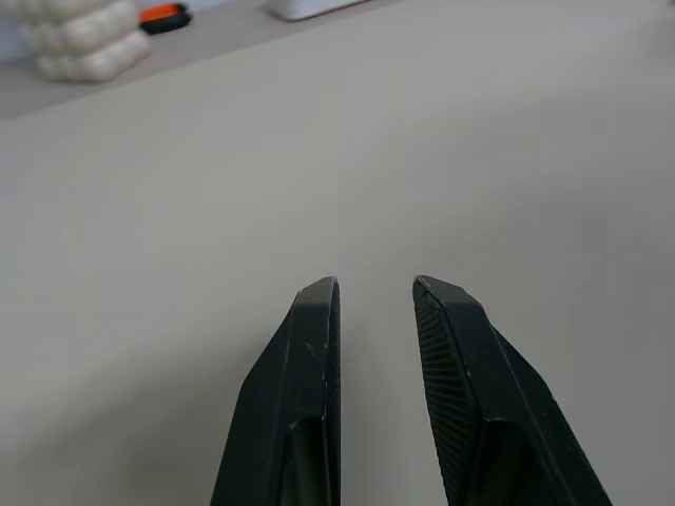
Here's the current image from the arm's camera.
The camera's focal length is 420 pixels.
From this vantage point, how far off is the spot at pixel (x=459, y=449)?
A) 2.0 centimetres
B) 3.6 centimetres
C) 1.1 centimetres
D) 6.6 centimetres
D) 6.6 centimetres
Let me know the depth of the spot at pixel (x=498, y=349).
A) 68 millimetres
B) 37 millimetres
A) 68 millimetres
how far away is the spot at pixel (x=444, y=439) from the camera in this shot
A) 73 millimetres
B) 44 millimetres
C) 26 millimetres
A) 73 millimetres
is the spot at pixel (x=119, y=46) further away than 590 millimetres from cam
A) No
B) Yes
A) No
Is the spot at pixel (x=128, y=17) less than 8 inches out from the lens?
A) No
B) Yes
A) No
